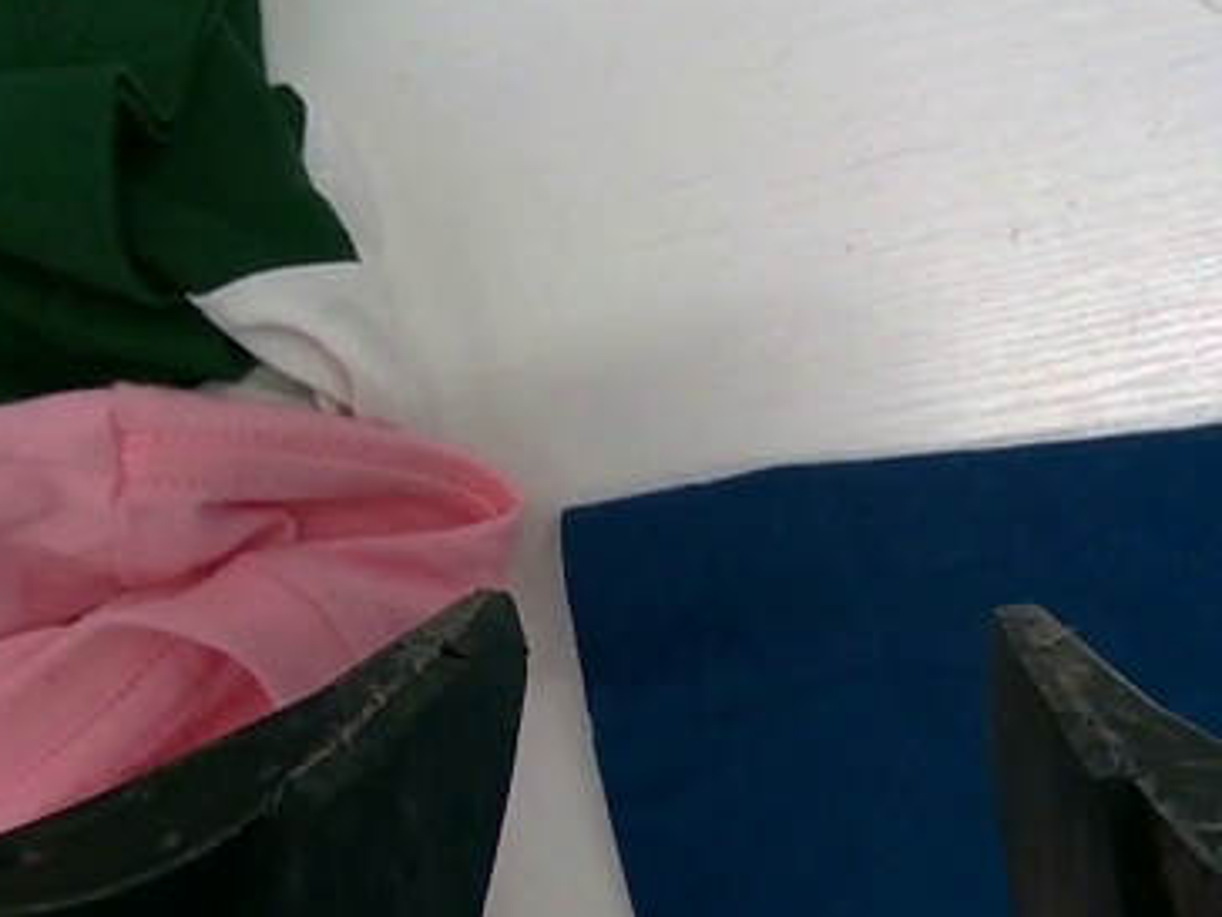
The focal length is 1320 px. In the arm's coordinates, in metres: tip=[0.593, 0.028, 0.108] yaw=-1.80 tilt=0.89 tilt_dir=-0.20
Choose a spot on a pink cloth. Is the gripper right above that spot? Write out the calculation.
Pink cloth: pixel (8, 606)
Going straight down, the gripper lands at: (786, 580)
Gap right in the picture ≈ -0.111 m
Gap up in the picture ≈ -0.001 m
Picture right, in the arm's axes = (cos(yaw), sin(yaw)) = (cos(-1.80), sin(-1.80)) = (-0.227, -0.974)
Picture up, in the arm's axes = (-sin(yaw), cos(yaw)) = (0.974, -0.227)
Move = gap right · picture right + gap up · picture up = -0.111 · (-0.227, -0.974) + (-0.001) · (0.974, -0.227) = (0.024, 0.108) m
New position = tip + move = (0.593, 0.028) + (0.024, 0.108) = (0.617, 0.136) m
Distance to move = √(0.024² + 0.108²) = 0.111 m
Lined up (within 0.02 m)? 0.111 ≥ 0.02, so no
